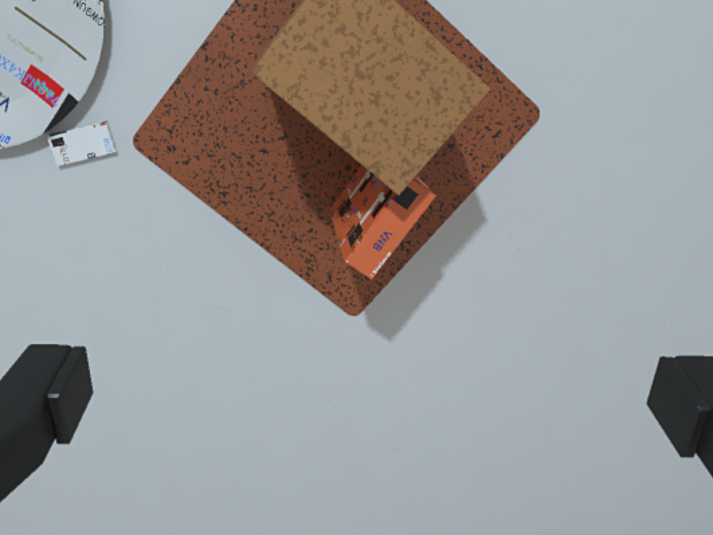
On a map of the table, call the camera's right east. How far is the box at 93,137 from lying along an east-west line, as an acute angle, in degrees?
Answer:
approximately 12 deg
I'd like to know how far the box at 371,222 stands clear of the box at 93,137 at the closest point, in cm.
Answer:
approximately 20 cm
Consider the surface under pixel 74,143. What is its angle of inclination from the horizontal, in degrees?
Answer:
approximately 0 deg
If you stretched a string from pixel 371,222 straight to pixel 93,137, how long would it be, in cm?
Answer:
approximately 28 cm
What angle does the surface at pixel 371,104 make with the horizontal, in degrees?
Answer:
approximately 0 deg
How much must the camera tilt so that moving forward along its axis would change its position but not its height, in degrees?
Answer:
approximately 70 deg
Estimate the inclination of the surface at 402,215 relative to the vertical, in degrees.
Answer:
approximately 90 deg
